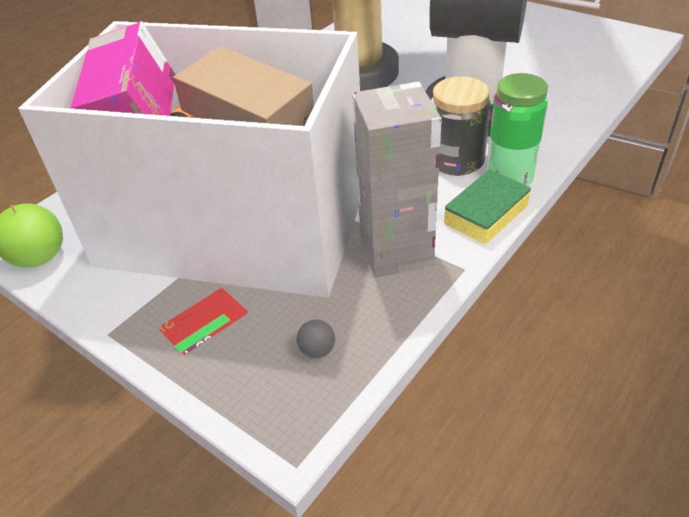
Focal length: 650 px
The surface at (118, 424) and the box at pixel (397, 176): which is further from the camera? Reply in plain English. Ranking the surface at (118, 424) and the box at pixel (397, 176) by depth, the farther comes out as the surface at (118, 424).
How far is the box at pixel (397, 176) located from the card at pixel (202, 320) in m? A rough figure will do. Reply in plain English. Between the box at pixel (397, 176) and the card at pixel (202, 320), the distance is 0.27 m.
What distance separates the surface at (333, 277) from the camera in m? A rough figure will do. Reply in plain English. From the viewpoint of this photo, the surface at (333, 277) is 0.74 m away.
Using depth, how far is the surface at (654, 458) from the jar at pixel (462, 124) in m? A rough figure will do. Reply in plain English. A straight line from the surface at (654, 458) to the jar at pixel (462, 124) would be 0.80 m long.
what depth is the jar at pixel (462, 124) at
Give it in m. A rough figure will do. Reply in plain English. The jar at pixel (462, 124) appears at a camera distance of 0.82 m.
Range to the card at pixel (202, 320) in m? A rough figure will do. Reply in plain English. The card at pixel (202, 320) appears at a camera distance of 0.72 m.
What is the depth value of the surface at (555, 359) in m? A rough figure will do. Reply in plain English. The z-distance from the camera to the surface at (555, 359) is 1.39 m.
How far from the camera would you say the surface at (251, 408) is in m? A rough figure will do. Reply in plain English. From the lens, the surface at (251, 408) is about 0.63 m away.
